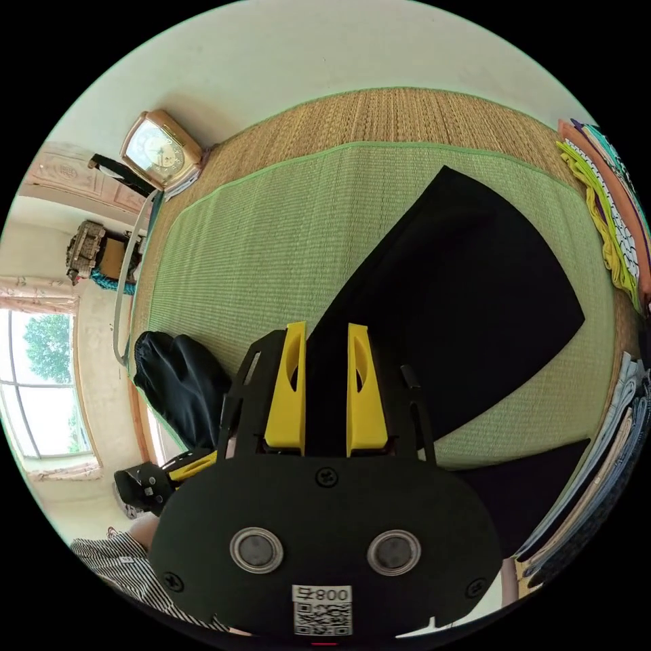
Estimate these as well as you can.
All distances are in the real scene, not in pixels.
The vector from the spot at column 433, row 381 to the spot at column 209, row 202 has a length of 25.4 inches.
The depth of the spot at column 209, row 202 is 15.5 inches.
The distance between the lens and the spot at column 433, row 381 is 7.9 inches.
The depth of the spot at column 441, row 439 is 7.7 inches.
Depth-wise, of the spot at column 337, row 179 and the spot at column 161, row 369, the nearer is the spot at column 337, row 179.
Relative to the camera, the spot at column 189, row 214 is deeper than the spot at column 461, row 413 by 10.3 inches.
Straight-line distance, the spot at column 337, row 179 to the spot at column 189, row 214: 20.2 inches.
